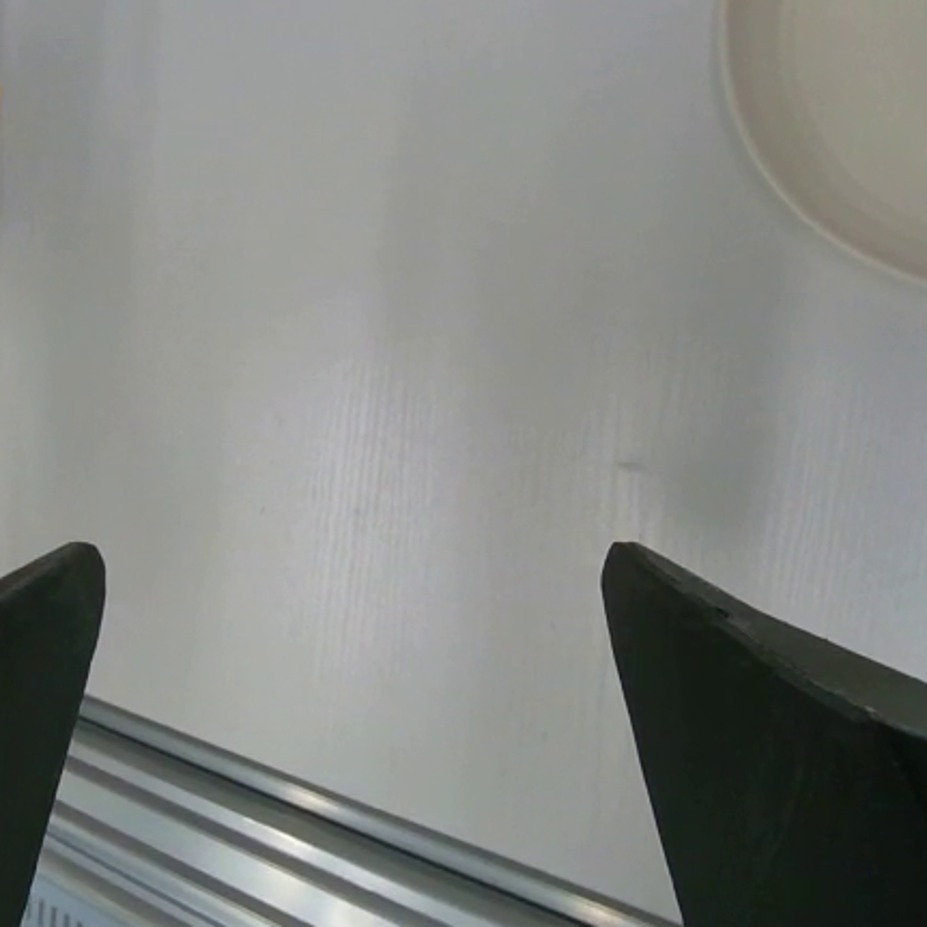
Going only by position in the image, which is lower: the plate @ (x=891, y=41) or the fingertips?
The fingertips.
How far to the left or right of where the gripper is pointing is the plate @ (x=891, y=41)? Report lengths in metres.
Right: 0.177 m.
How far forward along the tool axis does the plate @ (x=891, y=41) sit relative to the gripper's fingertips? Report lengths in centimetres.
19.7 cm.
